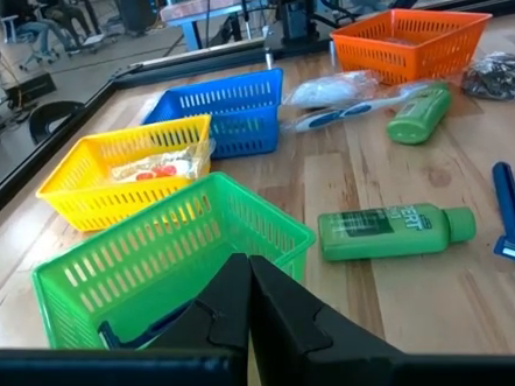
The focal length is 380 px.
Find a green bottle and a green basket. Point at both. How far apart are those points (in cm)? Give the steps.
Green bottle: pixel (397, 231), depth: about 24.9 cm
Green basket: pixel (141, 268), depth: about 28.9 cm
Difference across the image: about 18.0 cm
Depth difference = 28.9 - 24.9 = 4.0 cm
Distance = sqrt(difference across the image^2 + depth difference^2) = sqrt(18.0^2 + 4.0^2) = 18.4 cm
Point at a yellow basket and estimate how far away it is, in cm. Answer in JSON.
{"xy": [94, 203], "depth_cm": 35.1}
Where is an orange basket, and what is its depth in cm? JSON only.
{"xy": [417, 30], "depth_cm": 51.8}
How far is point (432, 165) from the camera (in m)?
0.333
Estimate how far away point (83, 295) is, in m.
0.274
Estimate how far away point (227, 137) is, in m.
0.411
